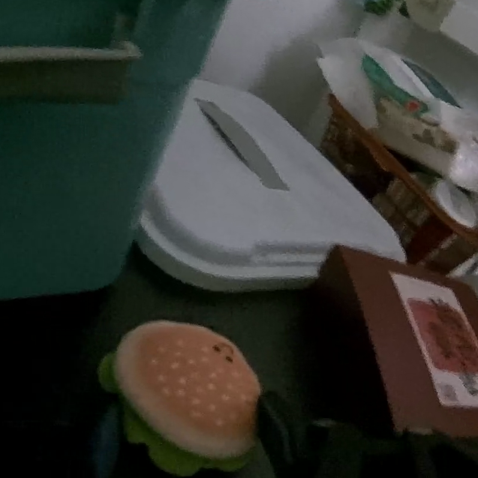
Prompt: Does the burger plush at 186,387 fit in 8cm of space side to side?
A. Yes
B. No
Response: A

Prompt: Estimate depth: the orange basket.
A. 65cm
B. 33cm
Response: B

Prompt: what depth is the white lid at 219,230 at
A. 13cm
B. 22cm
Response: B

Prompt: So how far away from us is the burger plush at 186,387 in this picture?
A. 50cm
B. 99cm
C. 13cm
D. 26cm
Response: C

